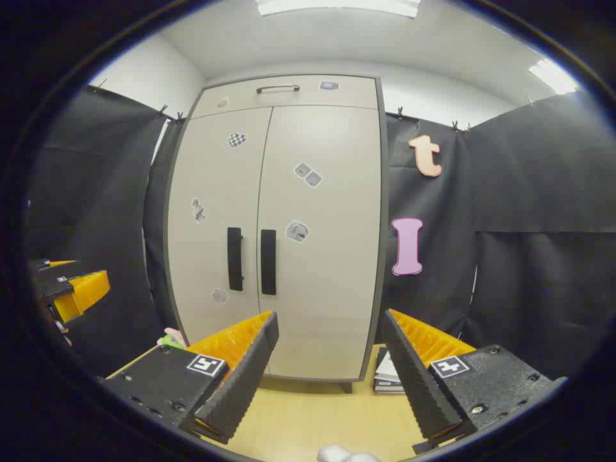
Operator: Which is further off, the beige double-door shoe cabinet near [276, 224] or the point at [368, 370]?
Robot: The point at [368, 370] is the more distant one.
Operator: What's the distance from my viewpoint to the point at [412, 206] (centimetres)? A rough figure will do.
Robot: Its depth is about 91 centimetres.
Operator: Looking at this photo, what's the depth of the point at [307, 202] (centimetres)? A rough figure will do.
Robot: Somewhere near 41 centimetres.
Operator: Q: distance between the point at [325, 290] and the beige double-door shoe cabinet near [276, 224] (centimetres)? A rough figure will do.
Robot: ~18 centimetres
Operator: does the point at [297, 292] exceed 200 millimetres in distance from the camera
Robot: Yes.
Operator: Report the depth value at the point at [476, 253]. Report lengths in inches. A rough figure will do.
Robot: It's about 33 inches away.
